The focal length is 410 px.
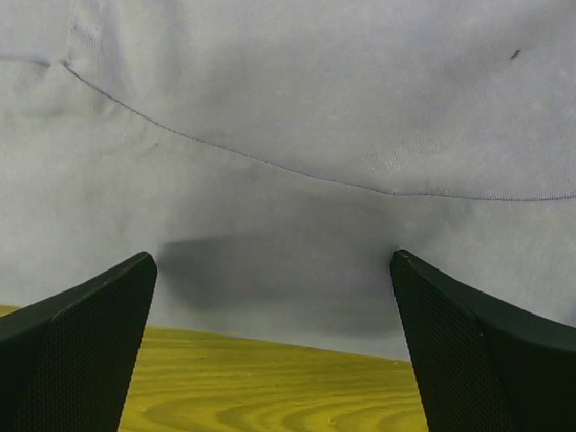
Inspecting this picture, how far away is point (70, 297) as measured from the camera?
4.08 inches

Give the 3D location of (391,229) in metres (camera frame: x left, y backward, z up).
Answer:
(-0.037, -0.148, -0.005)

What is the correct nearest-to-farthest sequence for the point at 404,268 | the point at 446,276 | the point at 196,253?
the point at 446,276, the point at 404,268, the point at 196,253

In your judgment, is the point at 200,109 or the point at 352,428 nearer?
the point at 200,109

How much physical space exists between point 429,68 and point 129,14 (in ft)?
0.33

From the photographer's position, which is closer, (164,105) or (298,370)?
(164,105)

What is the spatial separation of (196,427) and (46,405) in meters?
0.12

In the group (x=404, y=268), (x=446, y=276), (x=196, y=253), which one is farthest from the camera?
(x=196, y=253)

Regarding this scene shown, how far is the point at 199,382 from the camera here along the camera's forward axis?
0.589 ft

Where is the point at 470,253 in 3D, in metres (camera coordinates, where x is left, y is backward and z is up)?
(-0.065, -0.148, -0.013)

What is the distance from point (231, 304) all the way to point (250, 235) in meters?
0.03

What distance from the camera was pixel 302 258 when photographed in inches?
6.14

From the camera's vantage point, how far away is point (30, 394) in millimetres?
81

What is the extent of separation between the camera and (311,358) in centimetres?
16.9

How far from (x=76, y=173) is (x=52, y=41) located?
47 mm

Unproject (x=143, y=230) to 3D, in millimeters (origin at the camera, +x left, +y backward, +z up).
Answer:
(56, -160, -5)

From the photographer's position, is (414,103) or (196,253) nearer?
(414,103)

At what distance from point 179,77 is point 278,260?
7.5 centimetres

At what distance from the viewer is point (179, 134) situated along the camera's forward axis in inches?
5.80

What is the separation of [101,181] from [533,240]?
6.27 inches

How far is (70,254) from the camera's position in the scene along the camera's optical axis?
0.549 feet

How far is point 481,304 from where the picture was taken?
3.71 inches

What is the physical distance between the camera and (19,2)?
140 millimetres
